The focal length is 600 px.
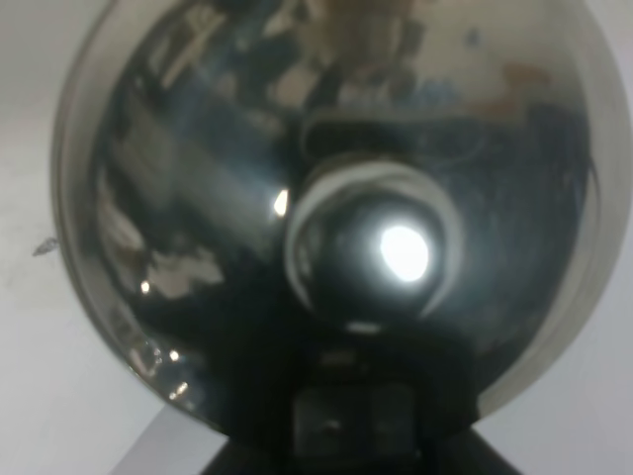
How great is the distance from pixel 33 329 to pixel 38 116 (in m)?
0.165

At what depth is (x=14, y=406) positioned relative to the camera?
0.410m

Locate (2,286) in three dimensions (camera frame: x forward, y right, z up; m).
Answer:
(0.298, -0.155, -0.024)

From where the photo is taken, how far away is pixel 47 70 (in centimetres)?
21.2

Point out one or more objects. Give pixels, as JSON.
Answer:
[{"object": "stainless steel teapot", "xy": [199, 199]}]

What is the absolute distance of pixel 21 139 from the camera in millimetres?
230

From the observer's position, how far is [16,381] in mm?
383

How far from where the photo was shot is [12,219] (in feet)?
0.867

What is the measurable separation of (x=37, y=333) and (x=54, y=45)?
0.675ft

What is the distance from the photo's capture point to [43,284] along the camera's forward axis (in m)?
0.319

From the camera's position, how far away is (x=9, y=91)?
209mm

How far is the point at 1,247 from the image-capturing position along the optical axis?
0.274m

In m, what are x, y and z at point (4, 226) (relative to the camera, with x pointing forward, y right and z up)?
(0.264, -0.136, 0.005)
